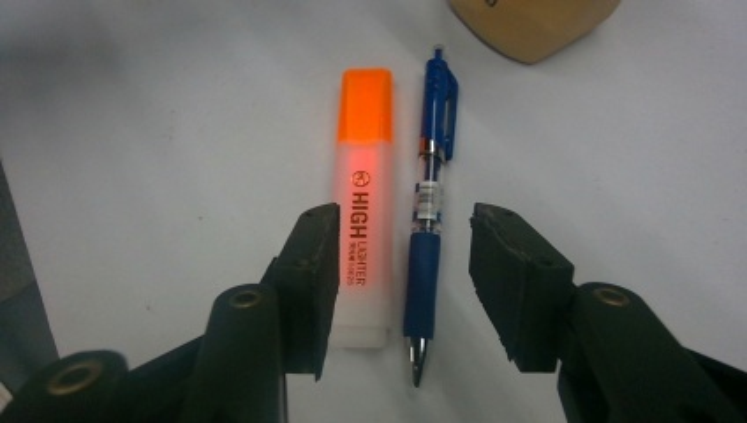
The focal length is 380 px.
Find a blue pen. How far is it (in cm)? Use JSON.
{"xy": [428, 212], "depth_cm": 15.0}
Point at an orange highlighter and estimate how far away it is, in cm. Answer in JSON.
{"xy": [362, 230], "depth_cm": 14.8}
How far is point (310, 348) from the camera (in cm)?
7.1
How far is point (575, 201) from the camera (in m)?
0.155
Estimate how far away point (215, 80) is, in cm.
19.6
